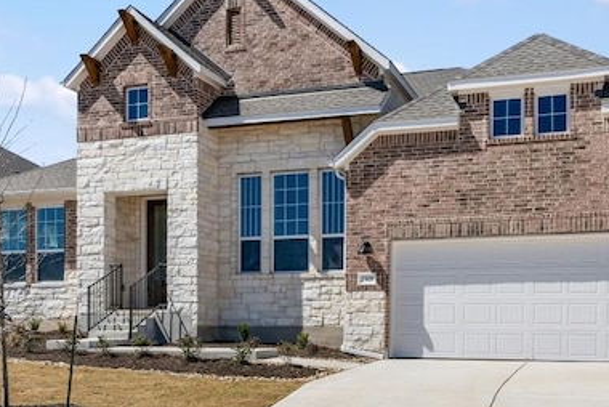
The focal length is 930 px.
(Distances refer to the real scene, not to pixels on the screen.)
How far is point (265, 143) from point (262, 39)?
265 cm

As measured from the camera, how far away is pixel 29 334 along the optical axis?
836 inches

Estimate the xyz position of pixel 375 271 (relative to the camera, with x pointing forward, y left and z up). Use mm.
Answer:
(18000, -1380, -1311)

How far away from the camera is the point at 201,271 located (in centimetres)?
2017

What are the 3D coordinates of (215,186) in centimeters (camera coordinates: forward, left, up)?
(2100, 199, 39)

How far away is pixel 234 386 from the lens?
14461 millimetres

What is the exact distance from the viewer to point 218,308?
20.9m

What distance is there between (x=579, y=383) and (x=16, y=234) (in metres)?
15.4

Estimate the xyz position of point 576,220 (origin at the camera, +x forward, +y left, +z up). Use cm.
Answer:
(1647, -487, -30)

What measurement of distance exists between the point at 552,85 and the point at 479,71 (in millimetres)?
1443

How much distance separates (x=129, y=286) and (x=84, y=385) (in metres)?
6.98

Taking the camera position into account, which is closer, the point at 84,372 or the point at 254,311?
the point at 84,372

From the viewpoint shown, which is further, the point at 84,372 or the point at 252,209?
the point at 252,209

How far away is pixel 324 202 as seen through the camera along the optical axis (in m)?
20.2

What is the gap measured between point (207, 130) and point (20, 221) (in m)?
6.31

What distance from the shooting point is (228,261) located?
68.6ft

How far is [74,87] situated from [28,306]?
225 inches

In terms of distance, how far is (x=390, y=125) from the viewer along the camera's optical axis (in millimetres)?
17896

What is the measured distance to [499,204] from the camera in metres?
17.1

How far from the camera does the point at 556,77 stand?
1658 centimetres

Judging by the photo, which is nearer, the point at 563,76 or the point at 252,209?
the point at 563,76
